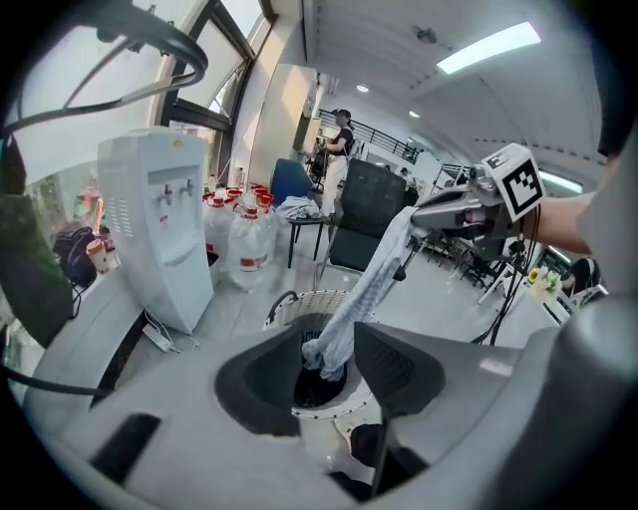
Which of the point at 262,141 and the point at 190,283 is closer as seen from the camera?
the point at 190,283

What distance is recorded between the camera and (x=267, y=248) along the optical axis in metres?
0.90

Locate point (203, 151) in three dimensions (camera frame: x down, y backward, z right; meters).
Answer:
(-0.373, -0.412, -0.450)

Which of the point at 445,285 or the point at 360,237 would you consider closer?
the point at 360,237

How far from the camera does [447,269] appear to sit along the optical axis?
2521 mm

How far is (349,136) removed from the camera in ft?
5.75

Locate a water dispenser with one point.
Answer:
(159, 219)

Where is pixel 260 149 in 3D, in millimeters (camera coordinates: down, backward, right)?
(-1079, -1351, -673)

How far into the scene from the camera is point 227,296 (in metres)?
0.83

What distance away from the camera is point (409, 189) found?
9.405 ft

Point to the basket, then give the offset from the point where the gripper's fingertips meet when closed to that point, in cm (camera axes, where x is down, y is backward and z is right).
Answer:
(300, 305), offset (14.8, -42.6, -9.5)

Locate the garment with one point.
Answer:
[364,288]

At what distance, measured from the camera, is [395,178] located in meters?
1.04

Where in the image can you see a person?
(339, 138)

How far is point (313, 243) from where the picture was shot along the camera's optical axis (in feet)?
5.81

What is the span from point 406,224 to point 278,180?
1.19 m

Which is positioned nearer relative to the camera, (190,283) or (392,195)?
(190,283)

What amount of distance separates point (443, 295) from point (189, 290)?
2479 mm

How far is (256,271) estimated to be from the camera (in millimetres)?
908

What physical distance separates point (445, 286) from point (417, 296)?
885 mm

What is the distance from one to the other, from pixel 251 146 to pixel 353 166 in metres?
1.14
